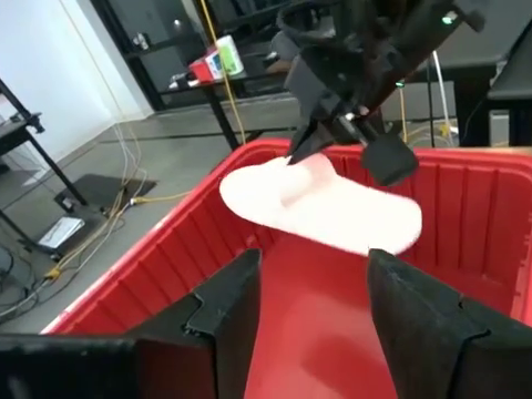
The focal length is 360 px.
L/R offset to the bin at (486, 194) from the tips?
Roughly 0.237 metres to the right for the bin at (486, 194).

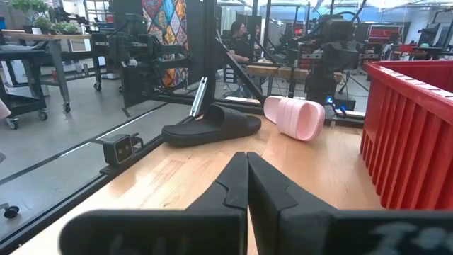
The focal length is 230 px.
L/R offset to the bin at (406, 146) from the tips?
Roughly 0.217 metres to the right for the bin at (406, 146).

